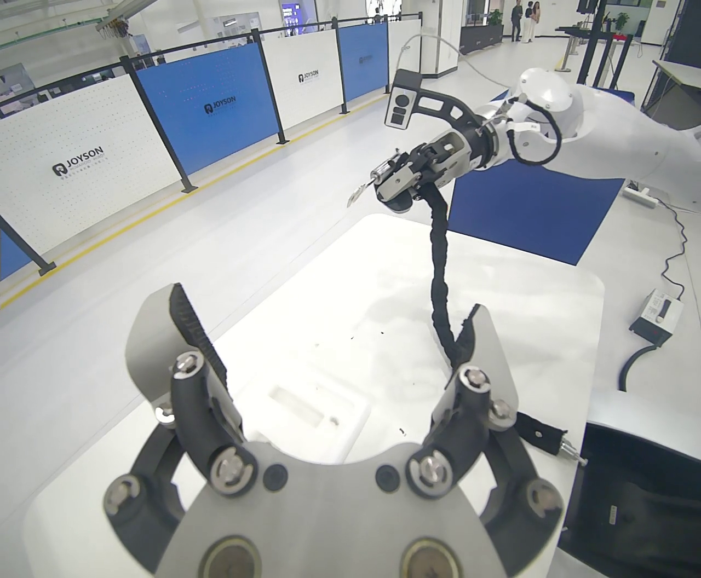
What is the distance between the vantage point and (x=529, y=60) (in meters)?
4.206

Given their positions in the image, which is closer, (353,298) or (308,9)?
(353,298)

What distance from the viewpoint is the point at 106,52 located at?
2.311 metres

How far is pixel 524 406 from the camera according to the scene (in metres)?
0.374

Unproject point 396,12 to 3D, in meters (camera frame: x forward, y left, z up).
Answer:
(4.101, -1.045, 4.745)

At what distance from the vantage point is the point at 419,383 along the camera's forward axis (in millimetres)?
421

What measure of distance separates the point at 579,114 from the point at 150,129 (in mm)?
3014

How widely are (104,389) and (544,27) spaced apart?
8.519m

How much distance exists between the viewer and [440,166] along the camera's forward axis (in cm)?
31.1

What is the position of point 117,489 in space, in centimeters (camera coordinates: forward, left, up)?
(6.2, 5.6, -5.1)

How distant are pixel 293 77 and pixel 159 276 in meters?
2.958

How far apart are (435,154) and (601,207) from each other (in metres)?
0.628

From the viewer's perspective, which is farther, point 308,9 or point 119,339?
point 308,9

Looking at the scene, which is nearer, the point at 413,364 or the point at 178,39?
the point at 413,364

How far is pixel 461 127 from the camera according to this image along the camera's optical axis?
330mm

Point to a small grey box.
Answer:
(658, 316)

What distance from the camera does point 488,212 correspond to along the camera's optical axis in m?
0.812

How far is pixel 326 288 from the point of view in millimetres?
603
